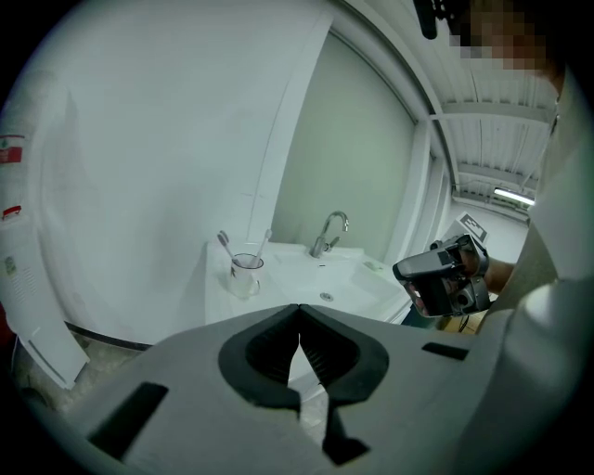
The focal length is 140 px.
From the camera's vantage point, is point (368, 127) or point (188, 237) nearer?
point (188, 237)

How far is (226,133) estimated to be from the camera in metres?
0.414

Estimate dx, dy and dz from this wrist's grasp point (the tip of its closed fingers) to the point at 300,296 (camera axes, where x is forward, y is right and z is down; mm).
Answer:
(483, 6, 210)

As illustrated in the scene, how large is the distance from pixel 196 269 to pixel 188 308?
9.06 inches

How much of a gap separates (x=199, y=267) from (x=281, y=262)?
1.165 feet

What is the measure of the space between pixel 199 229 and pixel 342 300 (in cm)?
71.1

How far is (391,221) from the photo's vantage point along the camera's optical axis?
1.375m

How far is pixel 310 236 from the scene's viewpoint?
0.915m

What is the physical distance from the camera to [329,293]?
0.671m

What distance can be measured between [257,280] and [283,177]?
593 millimetres

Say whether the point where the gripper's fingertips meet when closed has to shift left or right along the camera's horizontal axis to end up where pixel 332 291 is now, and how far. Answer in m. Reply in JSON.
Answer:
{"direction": "right", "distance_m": 0.177}

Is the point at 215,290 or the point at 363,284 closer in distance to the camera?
the point at 215,290

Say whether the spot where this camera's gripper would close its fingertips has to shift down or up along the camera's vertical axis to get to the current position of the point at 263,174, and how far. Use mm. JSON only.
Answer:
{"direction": "up", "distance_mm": 305}

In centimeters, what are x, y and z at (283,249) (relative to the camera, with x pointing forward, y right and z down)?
(66.2, -6.5, 5.7)

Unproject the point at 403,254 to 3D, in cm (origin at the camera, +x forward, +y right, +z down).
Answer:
(152.1, 134.1, 22.2)

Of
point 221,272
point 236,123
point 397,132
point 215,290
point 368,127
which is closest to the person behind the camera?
point 215,290

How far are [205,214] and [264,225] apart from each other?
0.789ft

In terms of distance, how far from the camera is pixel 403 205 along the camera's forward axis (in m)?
1.401

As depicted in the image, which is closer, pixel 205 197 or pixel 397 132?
pixel 205 197

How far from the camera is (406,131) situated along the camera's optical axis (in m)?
1.128

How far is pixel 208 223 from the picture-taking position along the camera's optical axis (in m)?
0.486

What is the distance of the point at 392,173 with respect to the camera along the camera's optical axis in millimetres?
1161

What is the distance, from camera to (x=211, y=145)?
0.405m

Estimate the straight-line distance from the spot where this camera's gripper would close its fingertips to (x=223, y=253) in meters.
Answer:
0.471

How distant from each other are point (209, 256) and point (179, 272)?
0.723ft

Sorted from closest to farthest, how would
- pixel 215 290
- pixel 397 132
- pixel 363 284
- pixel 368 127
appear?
pixel 215 290
pixel 363 284
pixel 368 127
pixel 397 132

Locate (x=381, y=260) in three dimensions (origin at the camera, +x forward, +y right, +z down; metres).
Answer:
(1.522, 1.016, 0.277)
